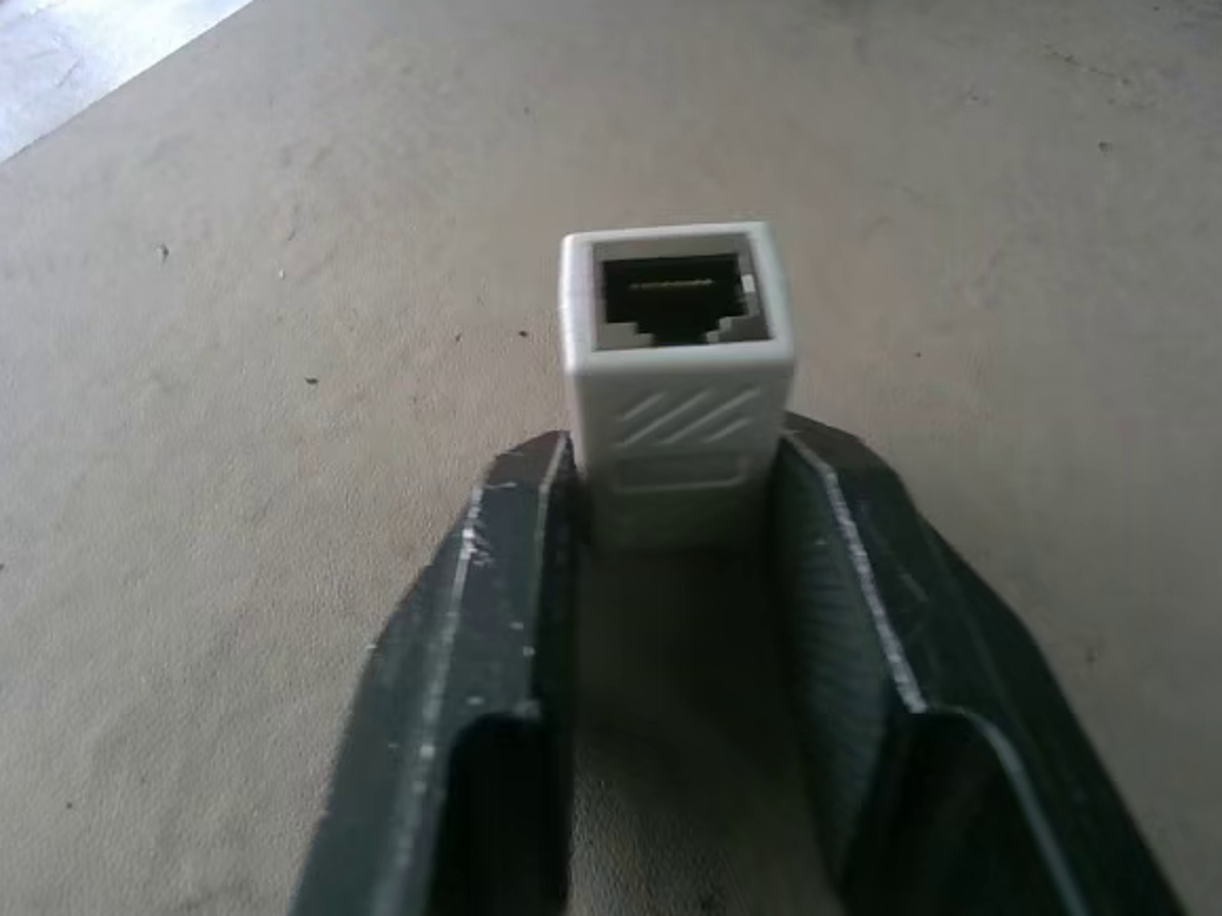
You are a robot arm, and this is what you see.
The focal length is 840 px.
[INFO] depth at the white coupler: 7.9 centimetres.
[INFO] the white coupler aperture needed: 2.1 centimetres.
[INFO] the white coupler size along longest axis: 3.5 centimetres.
